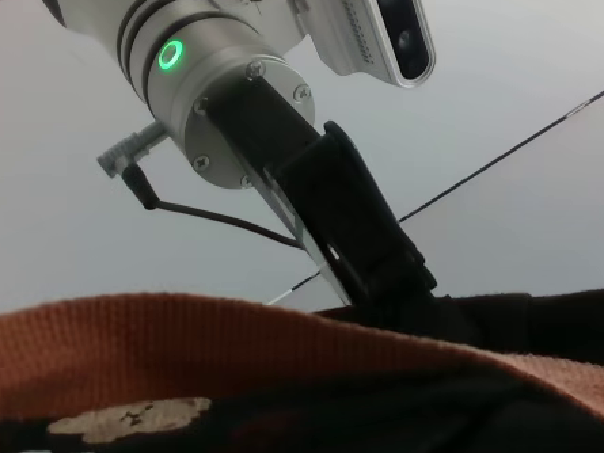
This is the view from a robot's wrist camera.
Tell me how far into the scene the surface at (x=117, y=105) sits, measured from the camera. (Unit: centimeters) 75 cm
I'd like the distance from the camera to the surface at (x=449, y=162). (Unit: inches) 38 in
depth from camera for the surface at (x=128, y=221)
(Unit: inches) 31 in
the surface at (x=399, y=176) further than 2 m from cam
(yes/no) no
